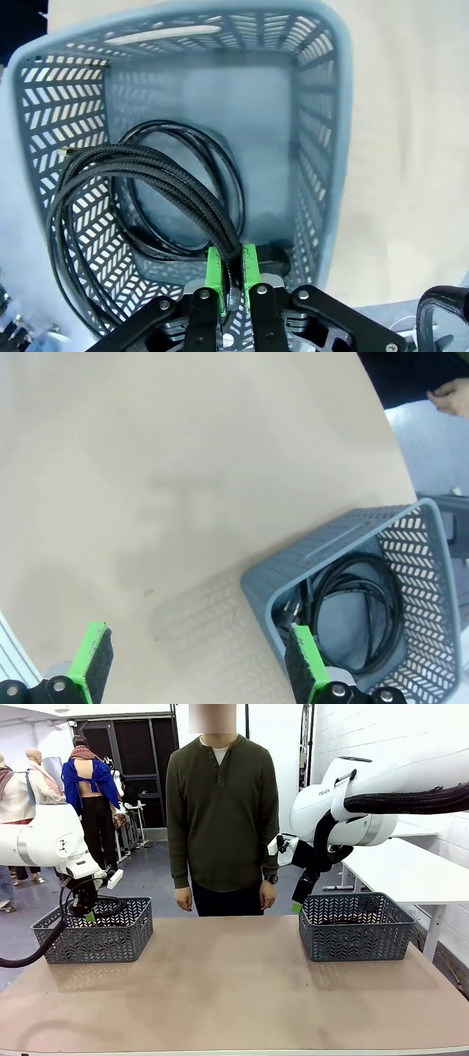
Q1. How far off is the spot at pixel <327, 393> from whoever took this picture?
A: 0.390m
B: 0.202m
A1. A

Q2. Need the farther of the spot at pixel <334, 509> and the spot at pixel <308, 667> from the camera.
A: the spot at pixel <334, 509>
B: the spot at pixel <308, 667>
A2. A

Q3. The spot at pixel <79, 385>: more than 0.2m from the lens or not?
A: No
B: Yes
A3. B

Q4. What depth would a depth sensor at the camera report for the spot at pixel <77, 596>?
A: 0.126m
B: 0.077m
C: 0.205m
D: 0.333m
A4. D

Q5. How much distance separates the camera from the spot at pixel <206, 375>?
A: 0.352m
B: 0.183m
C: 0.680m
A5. A

